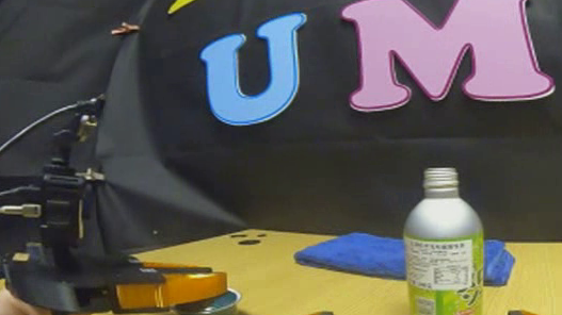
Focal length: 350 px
Of the spot at (210, 66) and the spot at (415, 62), the one with the larger depth is the spot at (210, 66).
The nearer to the camera, of the spot at (515, 57) and the spot at (190, 121), is the spot at (515, 57).
Out of the spot at (394, 164) and the spot at (175, 220), closest to the camera is the spot at (394, 164).
